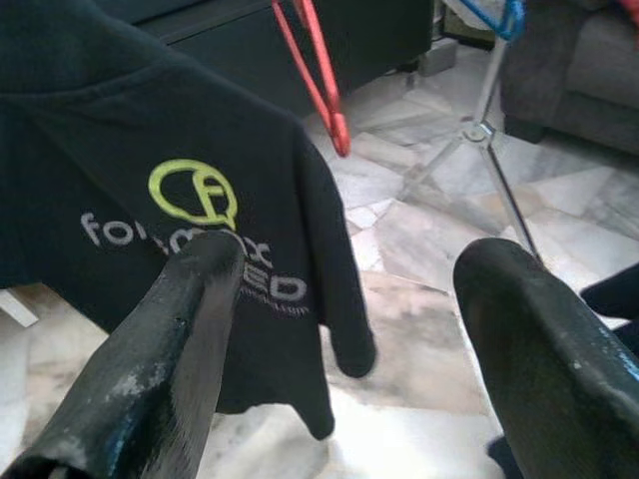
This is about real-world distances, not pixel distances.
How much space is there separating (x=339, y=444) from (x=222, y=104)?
2.213 feet

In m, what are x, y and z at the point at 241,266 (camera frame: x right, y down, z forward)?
(-0.021, 0.006, 0.102)

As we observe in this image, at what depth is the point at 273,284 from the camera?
299 millimetres

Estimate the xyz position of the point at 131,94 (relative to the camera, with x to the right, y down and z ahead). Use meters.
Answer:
(-0.095, -0.074, 0.196)

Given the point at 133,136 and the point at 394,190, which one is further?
the point at 394,190

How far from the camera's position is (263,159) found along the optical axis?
22.4cm

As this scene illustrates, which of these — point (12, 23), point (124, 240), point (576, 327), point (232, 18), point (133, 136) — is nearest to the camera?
point (576, 327)

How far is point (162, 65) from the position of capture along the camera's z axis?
18.9 cm

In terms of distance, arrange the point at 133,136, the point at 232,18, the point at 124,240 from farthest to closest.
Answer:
the point at 232,18
the point at 124,240
the point at 133,136

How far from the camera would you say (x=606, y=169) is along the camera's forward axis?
111.7cm

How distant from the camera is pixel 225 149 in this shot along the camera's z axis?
0.222 m

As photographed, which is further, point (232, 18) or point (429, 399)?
point (232, 18)

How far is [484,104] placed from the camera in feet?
2.591

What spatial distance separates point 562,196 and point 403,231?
443 mm

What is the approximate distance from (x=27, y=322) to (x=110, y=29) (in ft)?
3.344

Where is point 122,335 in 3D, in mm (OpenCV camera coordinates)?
(-31, 14, 62)

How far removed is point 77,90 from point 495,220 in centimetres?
102.1

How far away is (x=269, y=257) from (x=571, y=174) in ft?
3.740

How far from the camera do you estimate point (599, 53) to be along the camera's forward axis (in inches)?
36.84

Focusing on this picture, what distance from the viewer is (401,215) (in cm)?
108.5

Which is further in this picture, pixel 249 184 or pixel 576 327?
pixel 249 184

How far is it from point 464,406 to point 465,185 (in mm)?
634

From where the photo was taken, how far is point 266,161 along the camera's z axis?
0.736 ft
